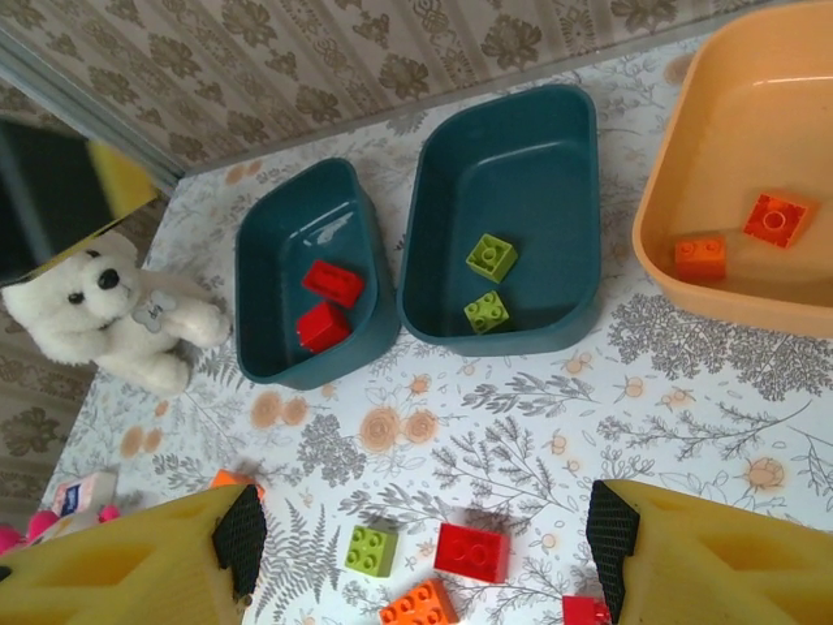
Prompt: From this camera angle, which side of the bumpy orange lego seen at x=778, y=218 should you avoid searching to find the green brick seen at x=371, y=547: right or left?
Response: Right.

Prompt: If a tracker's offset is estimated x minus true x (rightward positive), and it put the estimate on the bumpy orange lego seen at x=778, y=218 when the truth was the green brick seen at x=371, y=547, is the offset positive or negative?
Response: Positive.

